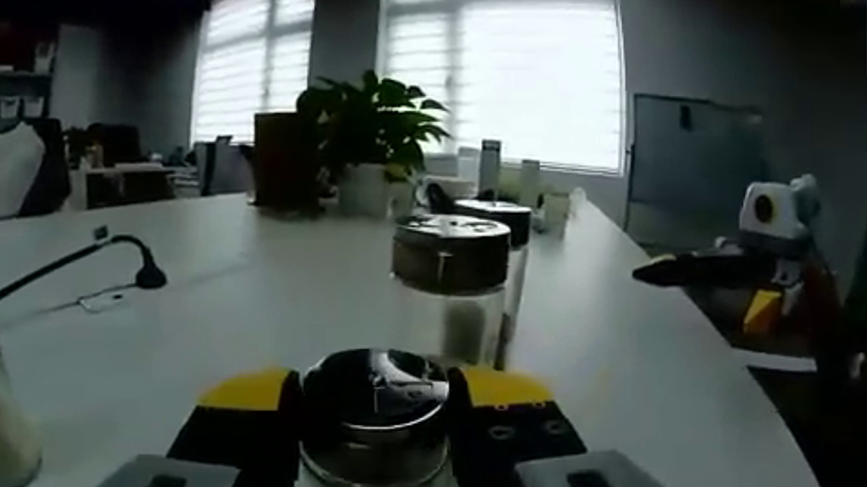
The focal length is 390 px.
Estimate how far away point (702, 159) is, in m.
1.468
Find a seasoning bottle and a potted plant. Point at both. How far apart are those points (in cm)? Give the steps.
Seasoning bottle: at (375, 471), depth ≈ 8.2 cm
Potted plant: at (371, 126), depth ≈ 90.3 cm
Offset in the image plane ≈ 25.2 cm
Depth offset = 90.3 - 8.2 = 82.1 cm
Straight-line distance = sqrt(offset in the image plane^2 + depth offset^2) = sqrt(25.2^2 + 82.1^2) = 85.9 cm
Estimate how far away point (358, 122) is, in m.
0.898
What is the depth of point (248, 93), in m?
3.269
